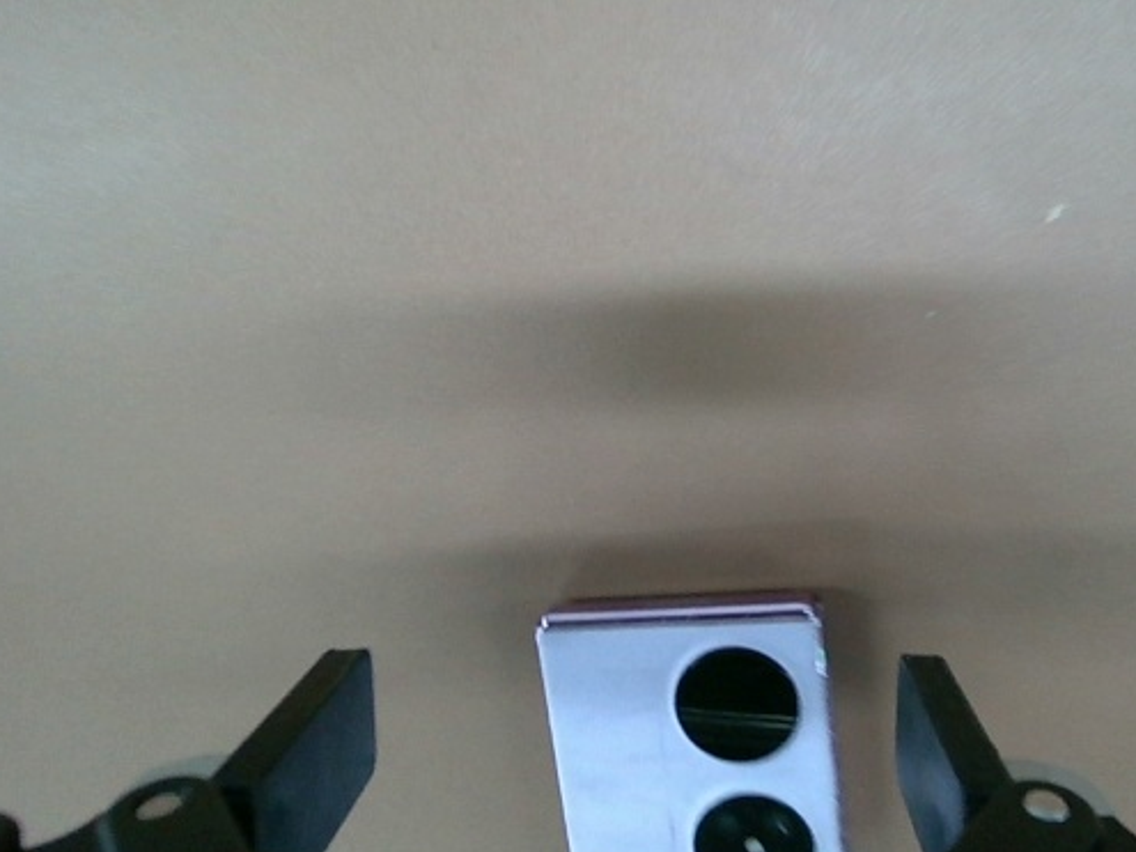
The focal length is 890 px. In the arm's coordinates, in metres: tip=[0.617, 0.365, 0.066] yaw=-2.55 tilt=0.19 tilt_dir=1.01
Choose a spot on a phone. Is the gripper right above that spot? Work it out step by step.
Phone: at (691, 742)
Spot straight below the gripper: (702, 529)
Offset right in the picture ≈ 0.001 m
Offset up in the picture ≈ -0.047 m
Picture right, in the arm's axes = (cos(yaw), sin(yaw)) = (cos(-2.55), sin(-2.55)) = (-0.830, -0.558)
Picture up, in the arm's axes = (-sin(yaw), cos(yaw)) = (0.558, -0.830)
Move = offset right × picture right + offset up × picture up = 0.001 × (-0.830, -0.558) + (-0.047) × (0.558, -0.830) = (-0.027, 0.038) m
New position = tip + move = (0.617, 0.365) + (-0.027, 0.038) = (0.590, 0.403) m
Length of the move = √((-0.027)² + 0.038²) = 0.047 m
Lined up (within 0.02 m)? 0.047 ≥ 0.02, so no
